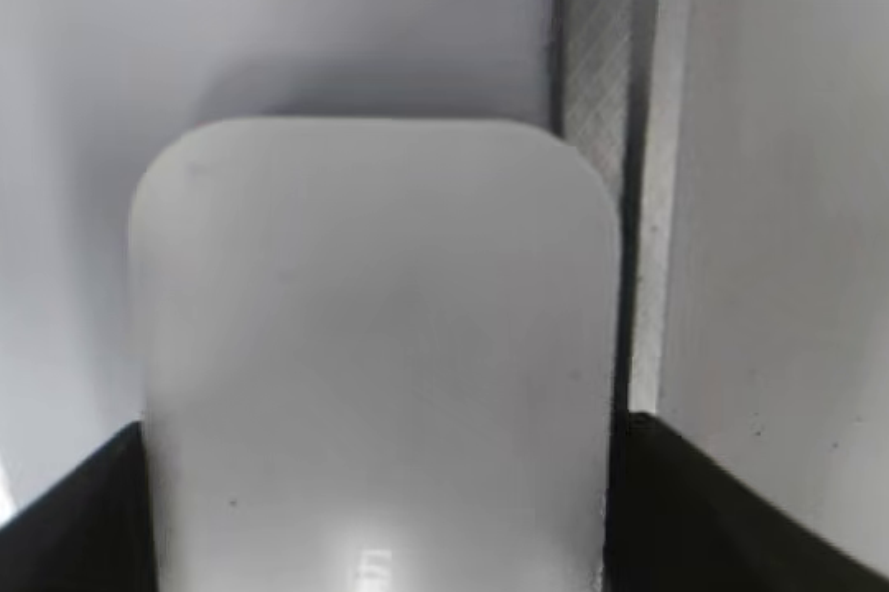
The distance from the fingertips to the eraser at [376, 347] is 0.028m.
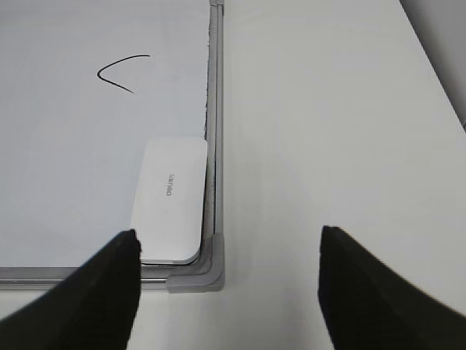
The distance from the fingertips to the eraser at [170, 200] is 0.238m.
